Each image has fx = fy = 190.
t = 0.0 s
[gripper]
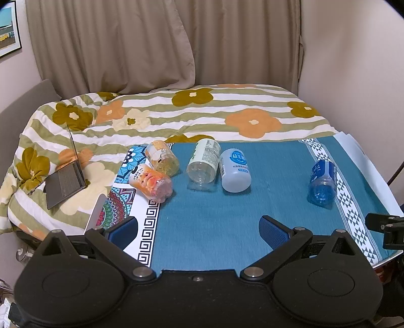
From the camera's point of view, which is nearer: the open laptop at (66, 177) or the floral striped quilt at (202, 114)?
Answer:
open laptop
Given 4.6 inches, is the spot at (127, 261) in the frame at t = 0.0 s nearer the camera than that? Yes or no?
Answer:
Yes.
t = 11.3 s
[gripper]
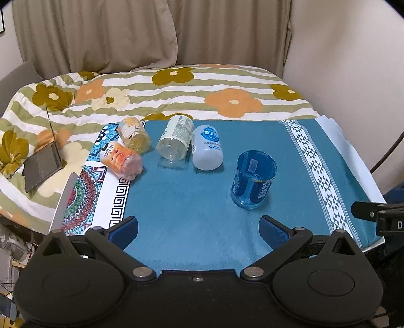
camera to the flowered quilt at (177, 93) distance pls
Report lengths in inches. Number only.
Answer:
36.8
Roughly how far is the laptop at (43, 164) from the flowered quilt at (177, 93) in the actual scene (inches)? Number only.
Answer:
30.0
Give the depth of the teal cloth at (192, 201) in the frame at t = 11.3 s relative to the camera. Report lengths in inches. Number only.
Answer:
13.2
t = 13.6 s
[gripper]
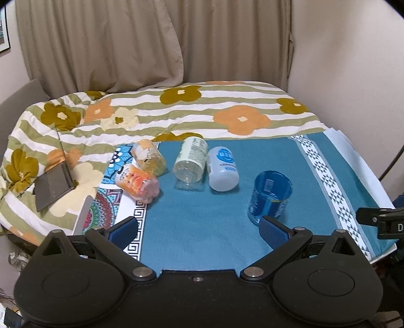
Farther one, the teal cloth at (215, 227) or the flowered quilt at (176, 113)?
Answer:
flowered quilt
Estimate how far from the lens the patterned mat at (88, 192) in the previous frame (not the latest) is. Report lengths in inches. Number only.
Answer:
13.4
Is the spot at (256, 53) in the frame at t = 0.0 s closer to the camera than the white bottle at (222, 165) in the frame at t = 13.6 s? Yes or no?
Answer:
No.
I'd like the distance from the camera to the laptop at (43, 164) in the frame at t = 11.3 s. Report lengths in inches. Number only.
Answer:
24.9
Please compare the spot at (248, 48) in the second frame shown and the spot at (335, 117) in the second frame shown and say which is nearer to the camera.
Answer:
spot at (335, 117) in the second frame shown
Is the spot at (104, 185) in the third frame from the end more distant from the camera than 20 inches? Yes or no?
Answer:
Yes.
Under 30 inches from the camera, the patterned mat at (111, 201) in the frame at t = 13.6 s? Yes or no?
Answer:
Yes.
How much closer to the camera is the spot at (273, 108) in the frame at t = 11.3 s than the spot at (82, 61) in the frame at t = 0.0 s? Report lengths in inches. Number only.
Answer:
13.5
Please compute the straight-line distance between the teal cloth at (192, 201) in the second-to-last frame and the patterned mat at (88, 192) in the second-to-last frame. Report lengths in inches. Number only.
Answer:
8.5
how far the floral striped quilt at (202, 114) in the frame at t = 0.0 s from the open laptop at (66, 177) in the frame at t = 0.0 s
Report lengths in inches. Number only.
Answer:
30.7
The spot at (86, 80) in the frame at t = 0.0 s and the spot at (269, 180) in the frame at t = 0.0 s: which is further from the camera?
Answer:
spot at (86, 80) in the frame at t = 0.0 s
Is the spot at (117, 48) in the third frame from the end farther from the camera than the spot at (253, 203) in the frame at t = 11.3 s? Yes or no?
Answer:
Yes.
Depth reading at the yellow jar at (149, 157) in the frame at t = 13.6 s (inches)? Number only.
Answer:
15.6
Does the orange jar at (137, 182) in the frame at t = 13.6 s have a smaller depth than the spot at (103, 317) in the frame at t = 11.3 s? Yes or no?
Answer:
No.
